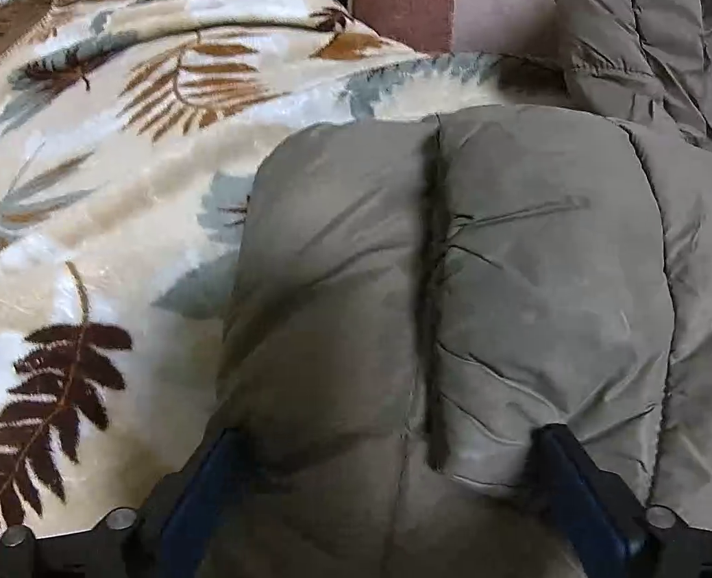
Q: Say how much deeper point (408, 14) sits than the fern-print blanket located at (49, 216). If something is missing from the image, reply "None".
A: 11.7 centimetres
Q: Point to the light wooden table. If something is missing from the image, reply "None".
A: None
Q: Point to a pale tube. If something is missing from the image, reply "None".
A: None
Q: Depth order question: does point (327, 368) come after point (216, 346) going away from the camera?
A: Nope
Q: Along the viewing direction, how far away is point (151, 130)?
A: 23.7 centimetres
